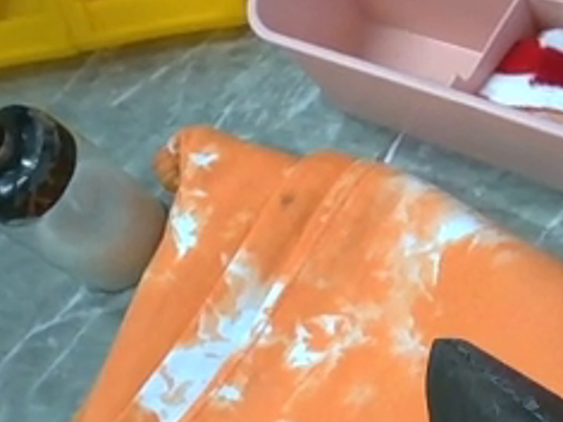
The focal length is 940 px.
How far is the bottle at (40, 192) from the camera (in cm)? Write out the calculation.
Physical size ≈ 5.6 cm
Opposite edges: (13, 232), (79, 139)
Size in the image = sqrt((79 - 13)^2 + (232 - 139)^2) = 114 px
Distance from the camera = focal length * physical size / size in the image = 940 * 5.6 / 114 = 46.2 cm
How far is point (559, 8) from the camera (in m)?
0.390
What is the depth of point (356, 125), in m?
0.494
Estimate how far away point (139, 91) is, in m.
0.584
